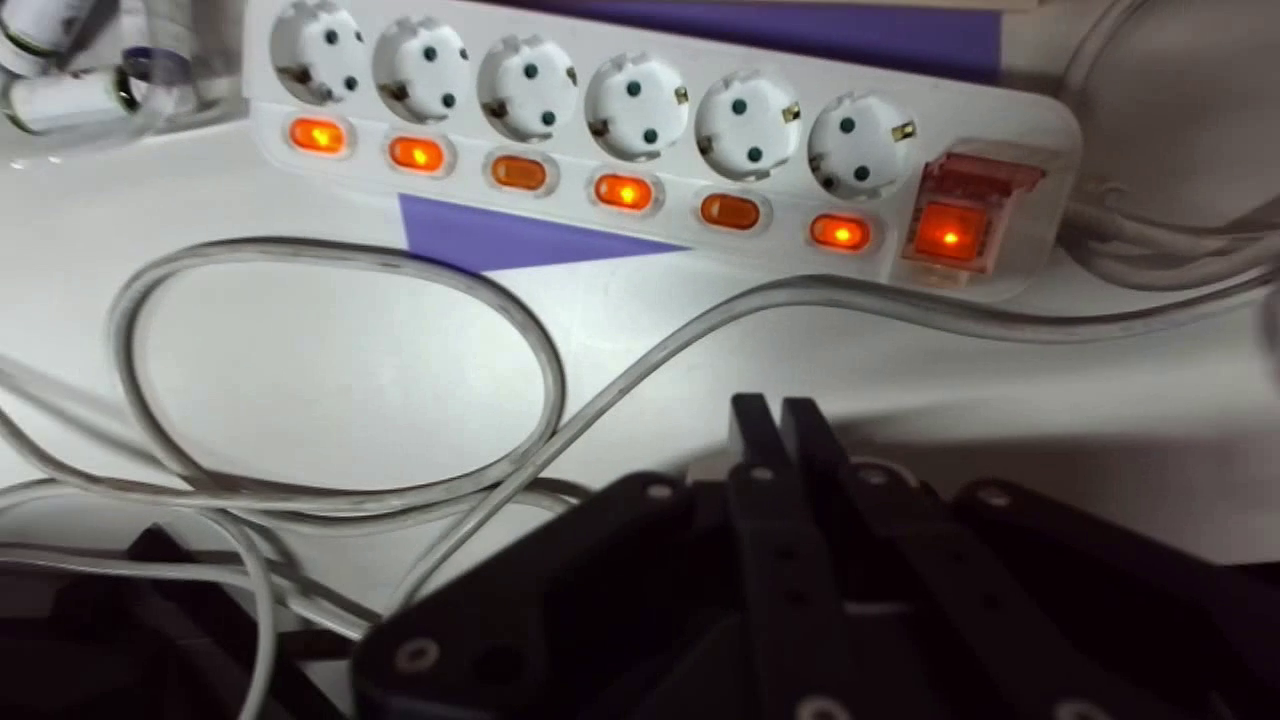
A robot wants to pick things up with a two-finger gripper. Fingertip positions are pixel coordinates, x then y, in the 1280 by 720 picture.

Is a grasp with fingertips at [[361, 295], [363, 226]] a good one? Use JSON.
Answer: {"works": true}

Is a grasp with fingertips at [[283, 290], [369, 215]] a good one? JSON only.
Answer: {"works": false, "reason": "slips"}

